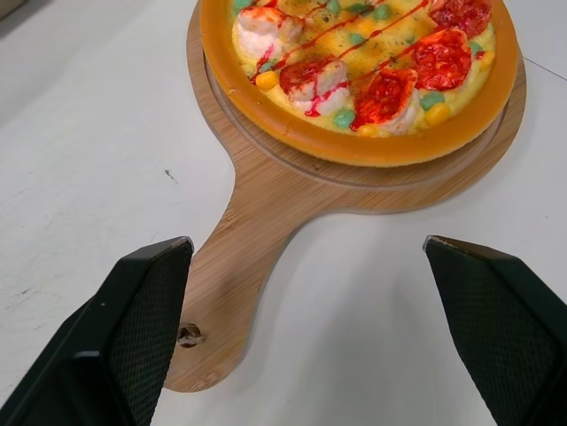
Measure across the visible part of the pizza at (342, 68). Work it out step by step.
Real span ≈ 12.2 cm
Opposite edges: (242, 68), (491, 68)
Span in pixels = 491 - 242 = 249 px
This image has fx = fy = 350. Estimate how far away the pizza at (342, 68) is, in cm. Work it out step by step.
Depth = focal length × real span / span in pixels = 350 × 12.2 / 249 = 17.1 cm
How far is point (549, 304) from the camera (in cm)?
6.3
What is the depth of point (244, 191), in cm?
16.1
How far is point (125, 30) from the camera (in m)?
0.20
